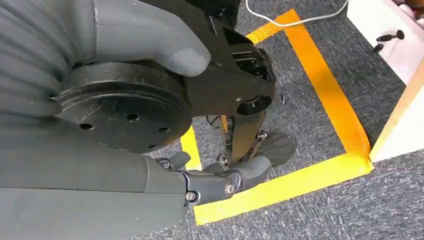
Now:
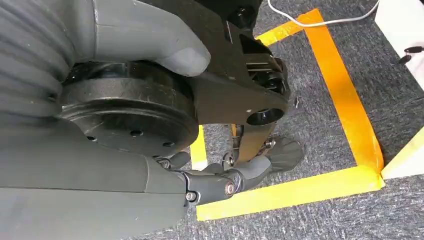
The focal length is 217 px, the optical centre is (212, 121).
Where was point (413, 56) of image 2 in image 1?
[385, 44]
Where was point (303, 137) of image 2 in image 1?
[293, 131]
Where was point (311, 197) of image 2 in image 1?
[306, 188]
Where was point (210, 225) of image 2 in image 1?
[210, 228]
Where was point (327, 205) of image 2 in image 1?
[322, 194]
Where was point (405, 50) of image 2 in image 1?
[377, 39]
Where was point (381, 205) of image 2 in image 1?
[373, 187]
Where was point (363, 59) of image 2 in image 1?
[340, 52]
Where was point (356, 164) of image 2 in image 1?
[345, 151]
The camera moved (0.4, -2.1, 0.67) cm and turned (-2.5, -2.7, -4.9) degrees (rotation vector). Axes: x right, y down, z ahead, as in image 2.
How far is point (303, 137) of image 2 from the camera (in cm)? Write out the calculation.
Match in image 1: (293, 131)
Lens distortion: small
With the camera's turn undone = (293, 131) rotated by (2.5, 2.7, 4.9) degrees = (304, 129)
Parallax in y = 129 - 137 = -8 px, too small to triangulate
Depth by eye ≈ 55.2 cm
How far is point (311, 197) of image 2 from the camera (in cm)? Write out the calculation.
Match in image 1: (306, 188)
Lens distortion: small
With the camera's turn undone = (306, 188) rotated by (2.5, 2.7, 4.9) degrees = (311, 187)
Parallax in y = 187 - 197 = -10 px
Pixels from centre = 187 - 121 = 66 px
Depth = (focal length * move down - pixels from centre * move ahead) / parallax = (217 * (-2.1) - 66 * 0.67) / (-10) = (-455.7 - 44.22) / (-10) = -499.92 / (-10) = 50.0 cm
